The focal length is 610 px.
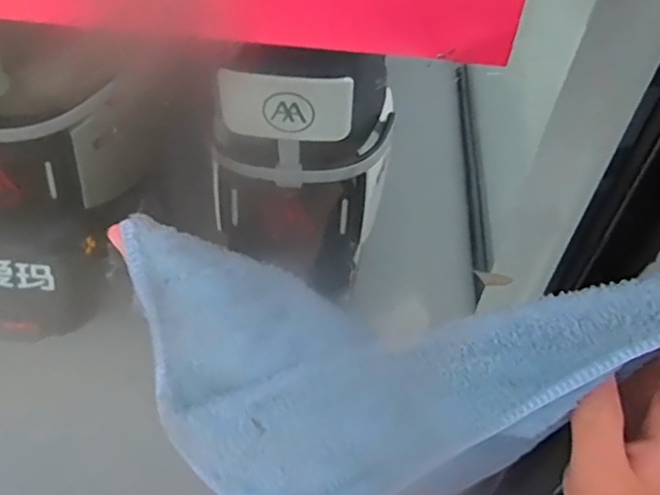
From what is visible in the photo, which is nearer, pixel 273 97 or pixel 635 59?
pixel 635 59

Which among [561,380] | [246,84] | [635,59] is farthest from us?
[246,84]

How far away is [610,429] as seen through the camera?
0.27 m

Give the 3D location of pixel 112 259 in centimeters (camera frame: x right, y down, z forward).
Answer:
(-53.1, 2.9, 152.6)

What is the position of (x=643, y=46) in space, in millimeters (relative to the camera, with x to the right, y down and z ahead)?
(294, -188, 548)

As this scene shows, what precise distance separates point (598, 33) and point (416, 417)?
1.606 feet

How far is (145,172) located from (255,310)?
132.8 cm

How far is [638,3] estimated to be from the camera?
529 millimetres

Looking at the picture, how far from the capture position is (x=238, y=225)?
1.22m

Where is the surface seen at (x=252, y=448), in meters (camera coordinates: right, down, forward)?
(-0.034, 0.089, 0.274)

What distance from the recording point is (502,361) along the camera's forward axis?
0.26 m

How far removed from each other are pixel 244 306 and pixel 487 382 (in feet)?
0.37

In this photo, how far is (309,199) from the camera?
3.662ft

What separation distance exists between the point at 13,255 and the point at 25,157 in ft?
0.85

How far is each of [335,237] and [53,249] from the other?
25.63 inches

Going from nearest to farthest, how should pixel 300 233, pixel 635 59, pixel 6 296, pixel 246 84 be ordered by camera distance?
1. pixel 635 59
2. pixel 246 84
3. pixel 300 233
4. pixel 6 296

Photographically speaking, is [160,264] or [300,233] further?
[300,233]

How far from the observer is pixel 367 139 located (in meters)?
1.17

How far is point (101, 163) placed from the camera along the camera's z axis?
1.31 meters

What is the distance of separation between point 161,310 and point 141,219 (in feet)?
0.14

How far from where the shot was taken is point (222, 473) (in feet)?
0.95

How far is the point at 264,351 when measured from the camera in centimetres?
27.1

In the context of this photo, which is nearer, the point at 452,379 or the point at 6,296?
the point at 452,379
